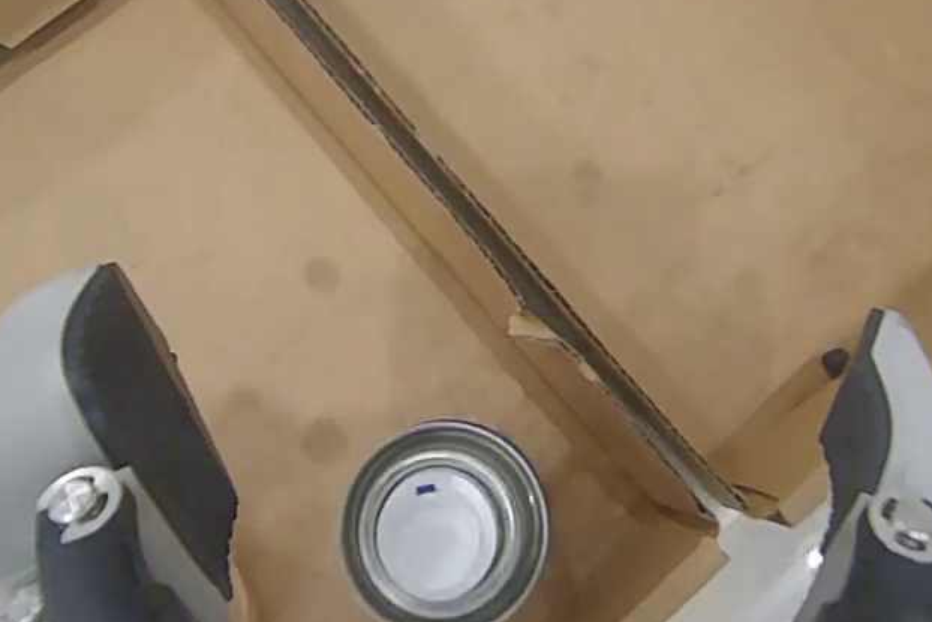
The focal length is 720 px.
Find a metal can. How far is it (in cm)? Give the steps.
Location: (451, 571)
Opposite edges: (342, 529), (547, 529)
Size in pixels = 547 - 342 = 205 px
Real size ≈ 4.1 cm
Depth = focal length · real size / size in pixels = 720 · 4.1 / 205 = 14.4 cm
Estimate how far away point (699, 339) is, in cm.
24.7
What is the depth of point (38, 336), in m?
0.101
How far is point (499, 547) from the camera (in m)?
0.141
